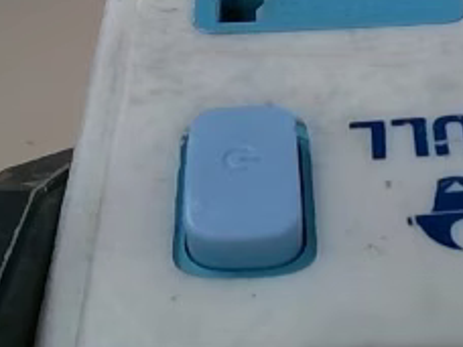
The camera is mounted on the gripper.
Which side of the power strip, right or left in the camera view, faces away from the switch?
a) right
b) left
a) right
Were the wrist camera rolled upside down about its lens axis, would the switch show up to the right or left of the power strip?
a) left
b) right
b) right
